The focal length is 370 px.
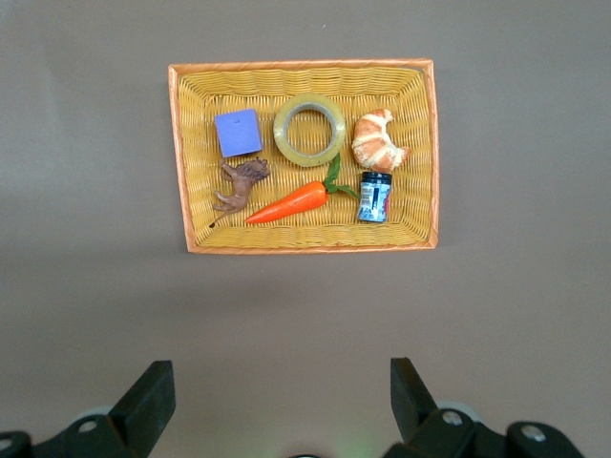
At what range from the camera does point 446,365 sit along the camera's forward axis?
648 mm

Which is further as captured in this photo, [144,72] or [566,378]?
[566,378]

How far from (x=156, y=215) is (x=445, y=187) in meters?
0.484

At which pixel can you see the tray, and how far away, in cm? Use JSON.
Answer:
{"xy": [305, 67], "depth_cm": 53.0}

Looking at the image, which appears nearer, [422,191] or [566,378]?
[422,191]

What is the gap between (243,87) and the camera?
548 mm

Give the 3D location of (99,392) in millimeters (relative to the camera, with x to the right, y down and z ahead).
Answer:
(-367, 286, 645)

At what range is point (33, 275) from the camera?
2.034ft

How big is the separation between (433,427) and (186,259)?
57.2 centimetres

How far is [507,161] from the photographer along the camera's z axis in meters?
0.609

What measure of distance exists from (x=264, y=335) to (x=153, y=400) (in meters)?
0.521

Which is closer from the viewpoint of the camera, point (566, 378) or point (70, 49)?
point (70, 49)

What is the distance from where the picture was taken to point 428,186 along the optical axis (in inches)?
22.22

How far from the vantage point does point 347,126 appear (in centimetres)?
59.3

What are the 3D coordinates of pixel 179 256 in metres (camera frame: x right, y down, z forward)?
(-0.215, 0.043, 0.620)

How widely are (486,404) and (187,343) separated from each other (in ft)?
1.775

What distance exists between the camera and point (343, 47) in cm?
58.7

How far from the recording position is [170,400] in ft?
0.483
